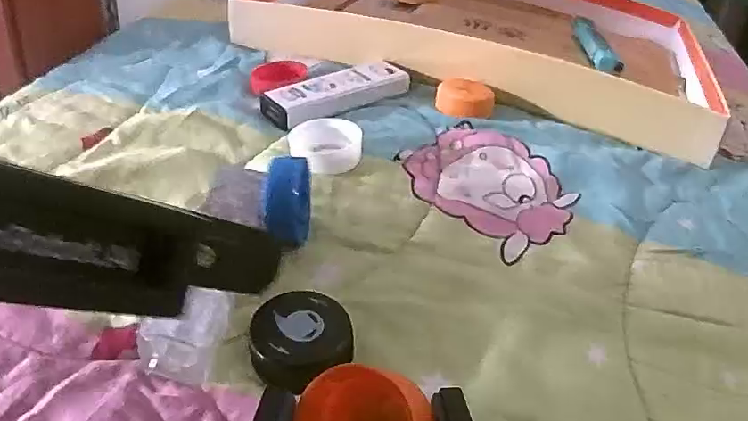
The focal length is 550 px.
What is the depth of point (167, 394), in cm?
14.4
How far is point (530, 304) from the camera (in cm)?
17.6
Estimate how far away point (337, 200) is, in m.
0.211
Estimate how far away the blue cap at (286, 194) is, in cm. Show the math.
Real size ≈ 3.0 cm
Edge pixels: (286, 156), (286, 244)
Size in the image = 244 - 156 = 88 px
Distance from the camera = focal length * real size / size in the image = 550 * 3.0 / 88 = 18.8 cm
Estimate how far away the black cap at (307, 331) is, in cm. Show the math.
Real size ≈ 3.0 cm
Edge pixels: (252, 366), (343, 309)
Size in the image = sqrt((343 - 252)^2 + (366 - 309)^2) = 107 px
Distance from the camera = focal length * real size / size in the image = 550 * 3.0 / 107 = 15.4 cm
